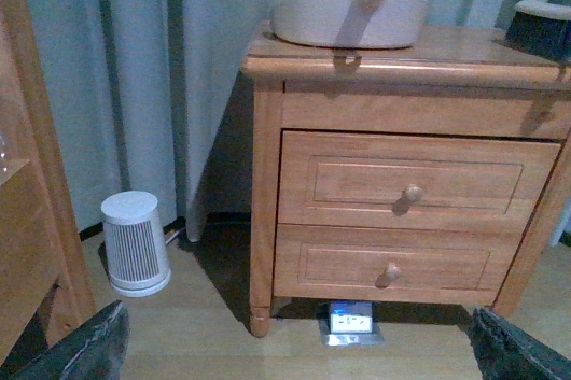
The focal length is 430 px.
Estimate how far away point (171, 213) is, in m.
0.98
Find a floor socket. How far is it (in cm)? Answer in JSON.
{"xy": [351, 320], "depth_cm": 78.8}
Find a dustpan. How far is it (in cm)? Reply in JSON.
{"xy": [351, 16], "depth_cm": 53.6}
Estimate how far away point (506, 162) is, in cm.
59.3
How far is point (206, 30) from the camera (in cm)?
79.2
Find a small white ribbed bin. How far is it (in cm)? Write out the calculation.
Location: (135, 241)
Edges: (124, 191), (144, 296)
Apparent size = √((144 - 124)² + (296 - 191)²) = 107 px
Physical size ≈ 22.0 cm
Distance = focal length · physical size / apparent size = 430 · 22.0 / 107 = 88.4 cm
